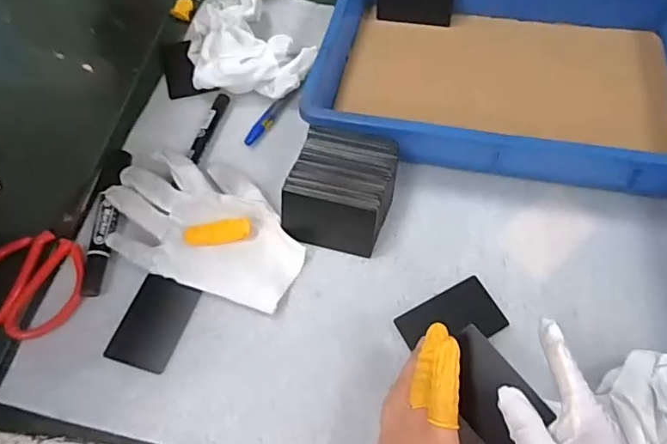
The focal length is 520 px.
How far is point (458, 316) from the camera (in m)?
0.43
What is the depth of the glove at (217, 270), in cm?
46.9
